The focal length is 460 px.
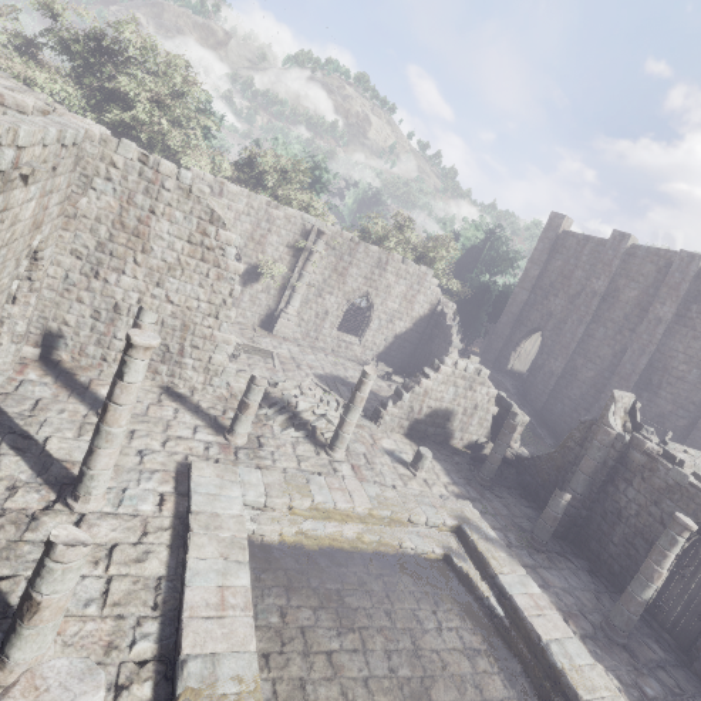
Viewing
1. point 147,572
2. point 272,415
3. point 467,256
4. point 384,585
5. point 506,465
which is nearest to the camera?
point 147,572

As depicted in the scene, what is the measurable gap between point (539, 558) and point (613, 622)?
113 inches

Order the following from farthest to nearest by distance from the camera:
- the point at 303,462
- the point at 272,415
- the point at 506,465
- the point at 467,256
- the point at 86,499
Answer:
the point at 467,256, the point at 506,465, the point at 272,415, the point at 303,462, the point at 86,499

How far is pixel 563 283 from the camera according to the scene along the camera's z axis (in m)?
30.4

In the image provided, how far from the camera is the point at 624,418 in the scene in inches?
667

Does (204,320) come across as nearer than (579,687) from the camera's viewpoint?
No

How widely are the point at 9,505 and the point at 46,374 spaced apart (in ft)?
17.8

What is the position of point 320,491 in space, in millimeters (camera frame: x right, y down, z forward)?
(-772, 3949, 13326)

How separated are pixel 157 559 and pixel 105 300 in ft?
27.8

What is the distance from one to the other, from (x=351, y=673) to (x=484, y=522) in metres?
7.54

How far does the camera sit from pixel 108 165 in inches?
531

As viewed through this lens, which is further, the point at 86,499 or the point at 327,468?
the point at 327,468

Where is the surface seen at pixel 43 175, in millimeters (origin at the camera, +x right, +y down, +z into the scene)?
(-5903, -3426, 9211)

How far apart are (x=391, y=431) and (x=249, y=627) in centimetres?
1207

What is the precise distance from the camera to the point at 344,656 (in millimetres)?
9563

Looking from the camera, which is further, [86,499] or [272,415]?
[272,415]

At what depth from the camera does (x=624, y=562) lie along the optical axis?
602 inches

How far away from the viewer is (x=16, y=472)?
10.6 m

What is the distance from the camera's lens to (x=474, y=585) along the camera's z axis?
42.9 feet

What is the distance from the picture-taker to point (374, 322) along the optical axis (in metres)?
28.6

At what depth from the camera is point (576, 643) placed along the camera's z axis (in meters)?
11.3

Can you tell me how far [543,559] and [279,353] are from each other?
1494 cm

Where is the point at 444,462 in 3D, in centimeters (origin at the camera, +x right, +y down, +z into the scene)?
(407, 472, 1937)
